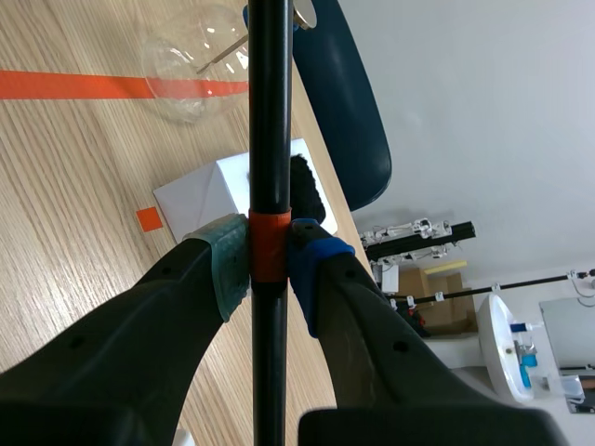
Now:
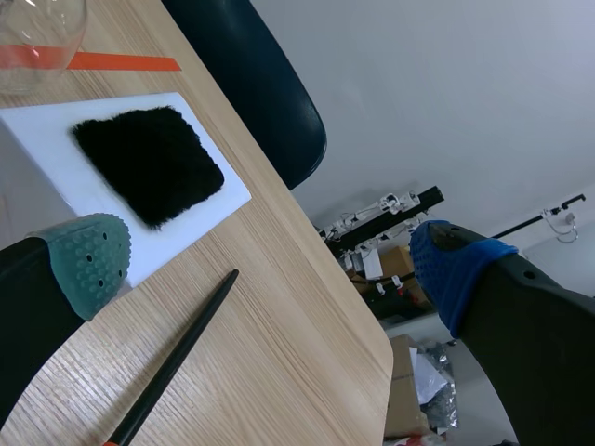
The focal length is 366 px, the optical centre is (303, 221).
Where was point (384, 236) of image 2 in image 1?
[408, 256]
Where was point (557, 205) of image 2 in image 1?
[584, 270]
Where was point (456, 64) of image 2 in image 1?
[522, 115]
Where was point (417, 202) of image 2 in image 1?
[449, 232]
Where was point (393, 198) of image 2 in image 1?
[427, 223]
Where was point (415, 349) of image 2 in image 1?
hidden
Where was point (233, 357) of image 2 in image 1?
[294, 345]
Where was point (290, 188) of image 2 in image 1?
[351, 211]
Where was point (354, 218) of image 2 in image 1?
[385, 233]
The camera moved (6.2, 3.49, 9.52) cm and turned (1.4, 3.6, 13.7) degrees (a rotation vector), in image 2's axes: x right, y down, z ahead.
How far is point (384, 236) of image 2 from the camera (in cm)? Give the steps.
Same point in image 1: (408, 256)
Lens distortion: small
Corrected for the turn = (408, 256) rotated by (-1.4, -3.6, -13.7) degrees = (390, 242)
Disparity in x = 390 - 384 = 6 px, too small to triangulate
Depth ≈ 212.3 cm
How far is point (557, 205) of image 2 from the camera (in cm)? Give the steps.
Same point in image 1: (584, 270)
Lens distortion: small
Corrected for the turn = (584, 270) rotated by (-1.4, -3.6, -13.7) degrees = (554, 214)
Disparity in y = 214 - 205 = 9 px, too small to triangulate
Depth ≈ 193.0 cm
